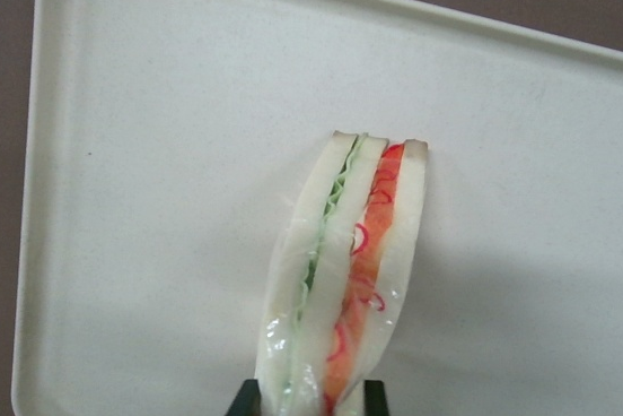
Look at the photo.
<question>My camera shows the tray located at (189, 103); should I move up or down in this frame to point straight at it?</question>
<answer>Up</answer>
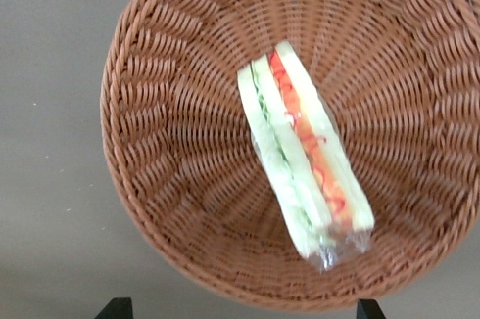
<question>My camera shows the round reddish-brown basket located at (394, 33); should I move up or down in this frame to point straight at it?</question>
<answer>Up</answer>
